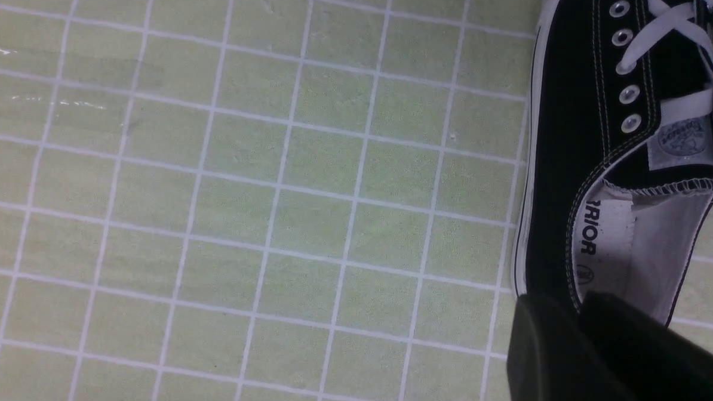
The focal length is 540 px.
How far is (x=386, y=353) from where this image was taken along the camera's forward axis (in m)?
0.34

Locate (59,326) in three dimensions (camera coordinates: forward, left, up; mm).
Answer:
(339, 185, -78)

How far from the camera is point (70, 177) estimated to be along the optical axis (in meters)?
0.35

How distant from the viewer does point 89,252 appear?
343 mm

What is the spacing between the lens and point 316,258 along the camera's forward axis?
34.5 centimetres

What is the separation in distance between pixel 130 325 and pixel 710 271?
37.0cm

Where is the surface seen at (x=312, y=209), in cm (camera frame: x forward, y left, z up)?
(34.7, 2.8, -0.6)

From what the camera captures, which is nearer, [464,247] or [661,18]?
[661,18]

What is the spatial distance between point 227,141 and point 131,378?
6.29 inches

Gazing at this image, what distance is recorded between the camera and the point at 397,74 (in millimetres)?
356

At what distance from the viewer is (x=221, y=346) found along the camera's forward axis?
13.35 inches

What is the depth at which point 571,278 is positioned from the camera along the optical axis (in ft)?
0.88

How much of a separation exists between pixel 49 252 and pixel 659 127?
0.36 metres

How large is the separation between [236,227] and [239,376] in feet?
0.31

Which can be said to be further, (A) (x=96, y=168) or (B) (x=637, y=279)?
(A) (x=96, y=168)

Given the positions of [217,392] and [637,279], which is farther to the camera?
[217,392]

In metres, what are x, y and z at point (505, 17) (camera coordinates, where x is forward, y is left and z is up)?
(0.360, -0.099, 0.122)

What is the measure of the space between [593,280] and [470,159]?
11.3 cm

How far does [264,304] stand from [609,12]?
261 mm

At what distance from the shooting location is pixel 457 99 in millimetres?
355

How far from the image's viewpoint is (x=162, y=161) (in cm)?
34.8
